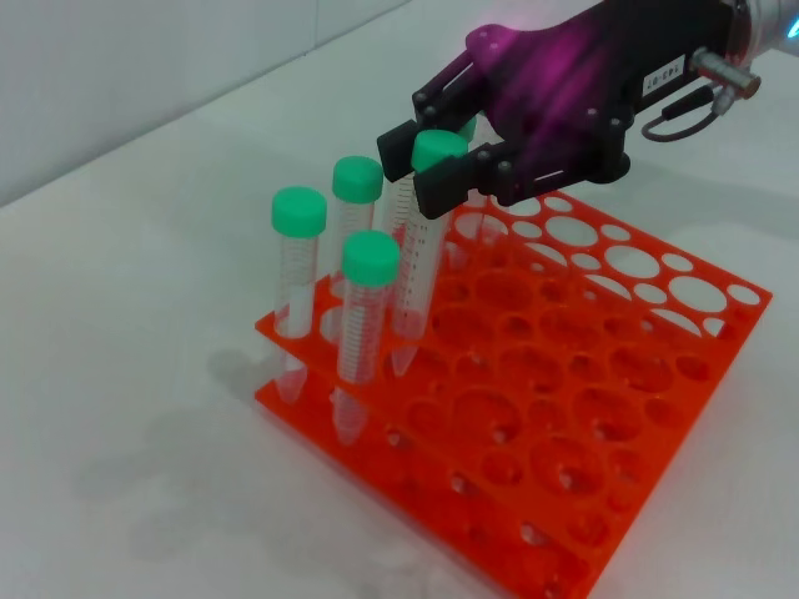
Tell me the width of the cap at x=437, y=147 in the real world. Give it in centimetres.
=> 1.9 cm
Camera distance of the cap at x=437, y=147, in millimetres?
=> 276 mm
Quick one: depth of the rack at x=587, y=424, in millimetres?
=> 329 mm
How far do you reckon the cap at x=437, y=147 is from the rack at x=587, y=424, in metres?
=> 0.139 m
